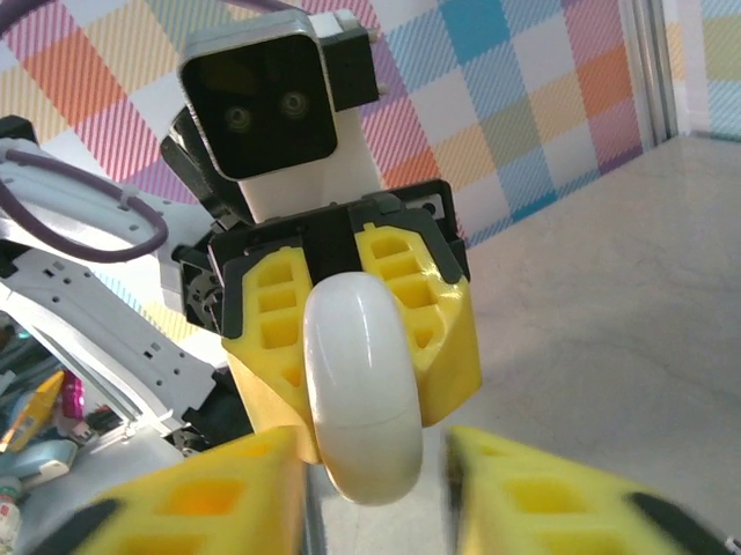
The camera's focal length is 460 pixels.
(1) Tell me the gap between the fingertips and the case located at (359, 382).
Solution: 1.7 cm
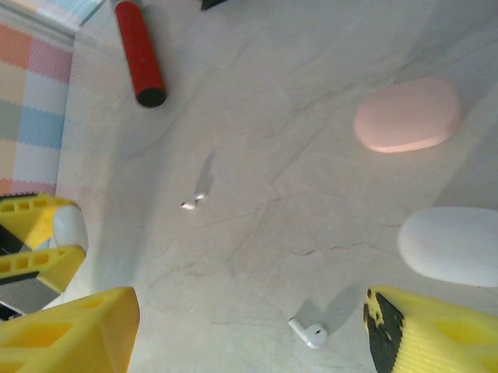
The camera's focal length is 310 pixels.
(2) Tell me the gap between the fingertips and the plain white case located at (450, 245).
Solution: 12.7 cm
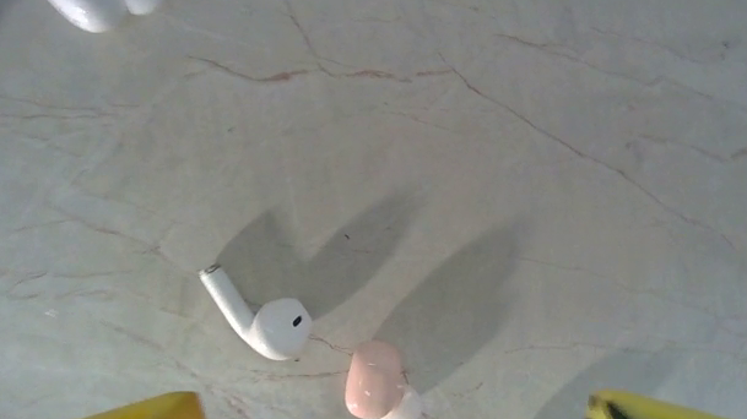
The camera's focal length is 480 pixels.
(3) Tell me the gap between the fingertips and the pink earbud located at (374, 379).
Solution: 4.1 cm
